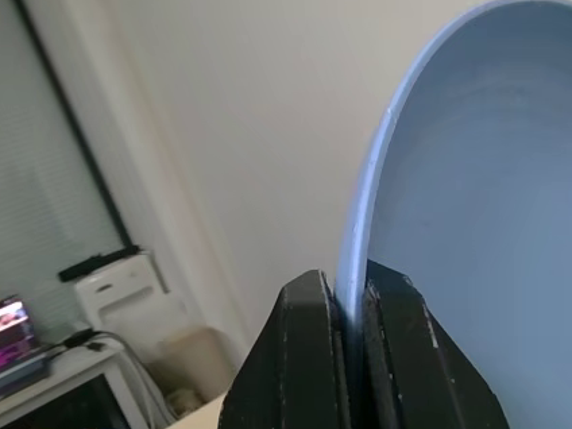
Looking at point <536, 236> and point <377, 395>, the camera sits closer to point <377, 395>.
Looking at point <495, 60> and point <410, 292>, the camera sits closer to point <410, 292>.
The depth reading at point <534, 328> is 14.2 cm.
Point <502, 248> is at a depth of 14.3 cm.
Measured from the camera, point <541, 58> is 15.4 cm away.
